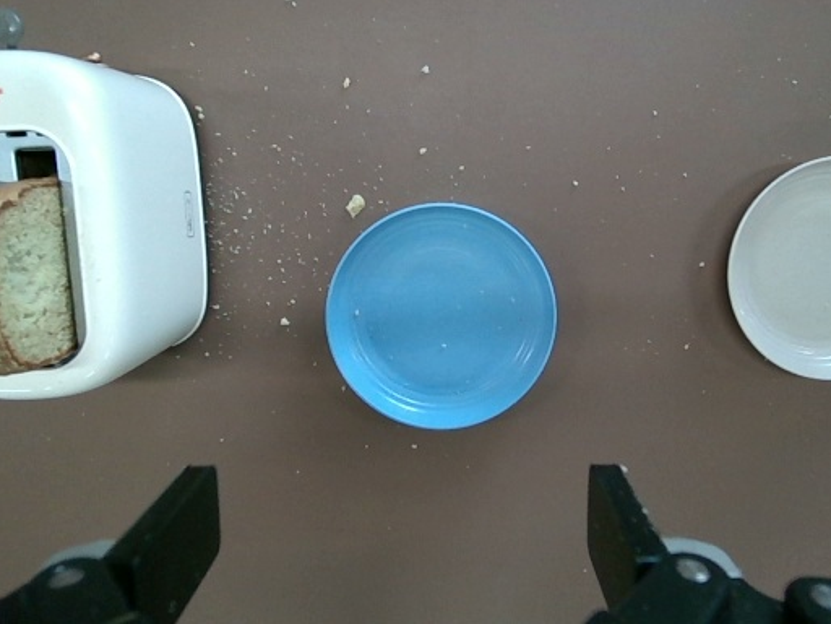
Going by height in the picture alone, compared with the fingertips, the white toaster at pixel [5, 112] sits higher.
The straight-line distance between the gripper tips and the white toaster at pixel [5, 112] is 14.4 inches.
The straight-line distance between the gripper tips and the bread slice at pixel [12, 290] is 11.5 inches.
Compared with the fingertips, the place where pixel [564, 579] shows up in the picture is lower.
